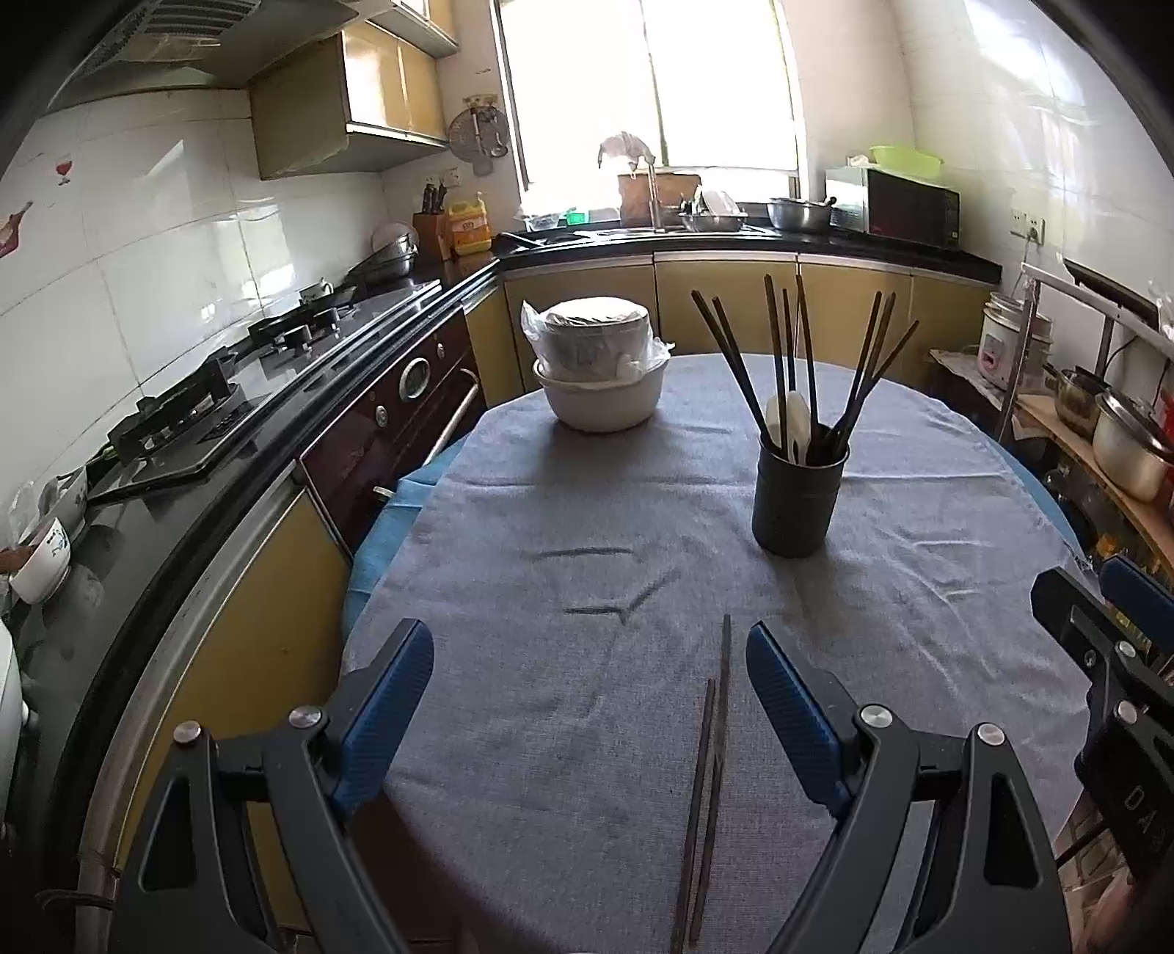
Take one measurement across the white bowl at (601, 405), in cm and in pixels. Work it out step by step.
True span ≈ 14.7 cm
Opposite edges: (547, 397), (660, 394)
Apparent span = √((660 − 547)² + (397 − 394)²) = 113 px
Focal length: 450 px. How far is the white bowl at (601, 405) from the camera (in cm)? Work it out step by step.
Distance = focal length × true span / apparent span = 450 × 14.7 / 113 = 58.5 cm
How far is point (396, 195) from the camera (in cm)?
137.0
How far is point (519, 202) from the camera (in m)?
1.442
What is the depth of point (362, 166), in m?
1.108
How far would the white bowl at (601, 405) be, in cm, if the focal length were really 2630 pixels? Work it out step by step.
Distance = focal length × true span / apparent span = 2630 × 14.7 / 113 = 342.1 cm
